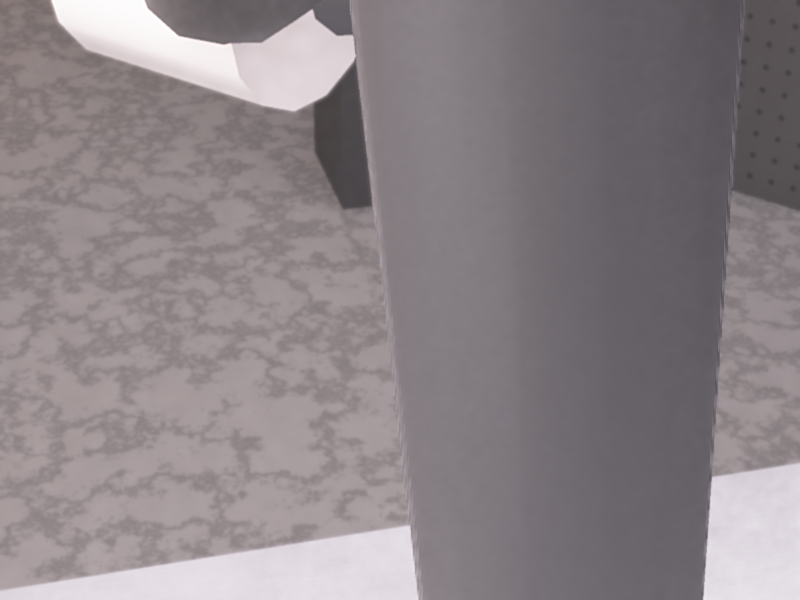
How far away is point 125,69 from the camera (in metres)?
3.413

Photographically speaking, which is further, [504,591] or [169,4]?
[169,4]

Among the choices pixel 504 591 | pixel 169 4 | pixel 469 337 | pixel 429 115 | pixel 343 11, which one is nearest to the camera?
pixel 429 115

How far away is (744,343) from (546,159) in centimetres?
227.5

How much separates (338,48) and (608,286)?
0.279 meters

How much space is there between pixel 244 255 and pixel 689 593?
2.406 metres

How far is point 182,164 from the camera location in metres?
2.966

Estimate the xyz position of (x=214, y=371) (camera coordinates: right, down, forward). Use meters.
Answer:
(-0.297, 0.115, 2.305)

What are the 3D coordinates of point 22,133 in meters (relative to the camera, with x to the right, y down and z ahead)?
(-0.811, -0.358, 3.091)

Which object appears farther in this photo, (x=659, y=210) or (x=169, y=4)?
(x=169, y=4)

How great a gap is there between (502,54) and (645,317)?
49 millimetres

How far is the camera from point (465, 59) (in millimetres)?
182

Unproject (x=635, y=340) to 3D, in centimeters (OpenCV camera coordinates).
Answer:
(3.4, 0.6, 20.9)

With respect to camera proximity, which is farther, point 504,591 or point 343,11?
point 343,11

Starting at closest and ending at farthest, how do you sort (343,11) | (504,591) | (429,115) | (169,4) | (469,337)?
(429,115), (469,337), (504,591), (169,4), (343,11)

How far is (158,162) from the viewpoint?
2973mm

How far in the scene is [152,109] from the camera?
126.35 inches

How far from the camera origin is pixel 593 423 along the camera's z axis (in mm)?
216

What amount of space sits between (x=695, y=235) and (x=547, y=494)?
4.9cm

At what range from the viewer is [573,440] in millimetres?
218

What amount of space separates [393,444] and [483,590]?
1902 millimetres

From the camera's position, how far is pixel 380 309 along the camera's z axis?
247.5cm

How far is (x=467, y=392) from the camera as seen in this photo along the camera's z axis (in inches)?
8.59
